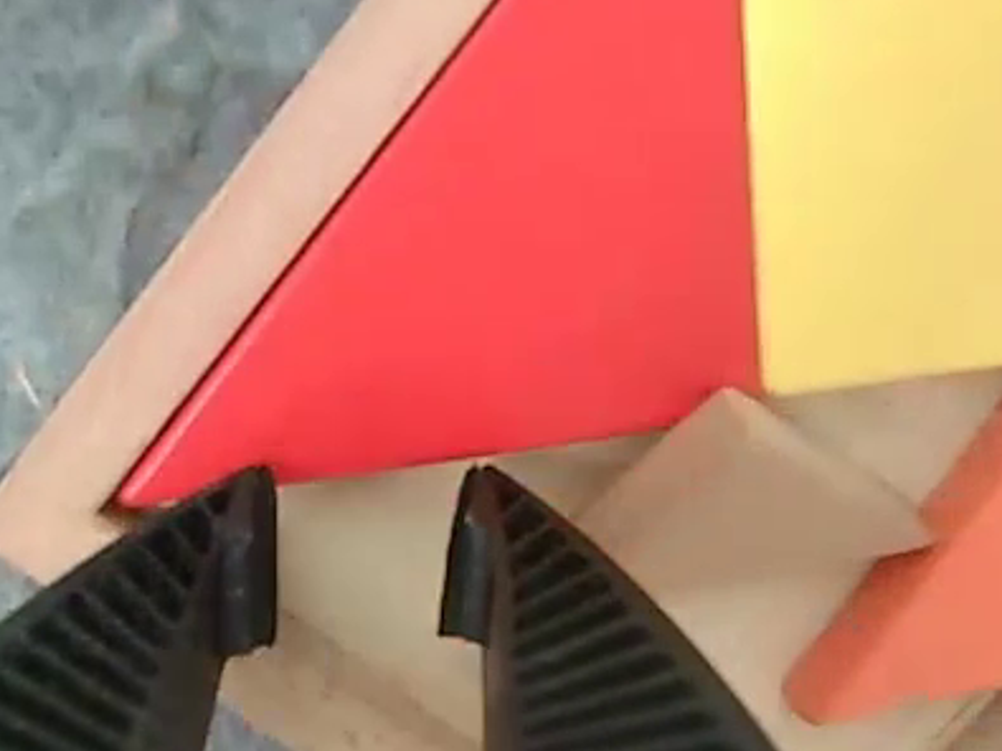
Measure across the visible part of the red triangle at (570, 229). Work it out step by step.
Physical size ~ 5.0 cm
Edges: (415, 109), (758, 375)
Size in the image = sqrt((758 - 415)**2 + (375 - 109)**2) = 434 px
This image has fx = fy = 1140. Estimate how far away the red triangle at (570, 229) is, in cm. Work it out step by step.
Depth = focal length * physical size / size in the image = 1140 * 5.0 / 434 = 13.1 cm
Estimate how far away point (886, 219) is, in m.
0.129
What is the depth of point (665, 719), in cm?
9.2
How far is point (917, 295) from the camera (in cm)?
13.1
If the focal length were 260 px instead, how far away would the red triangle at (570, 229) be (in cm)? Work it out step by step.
Depth = focal length * physical size / size in the image = 260 * 5.0 / 434 = 3.0 cm
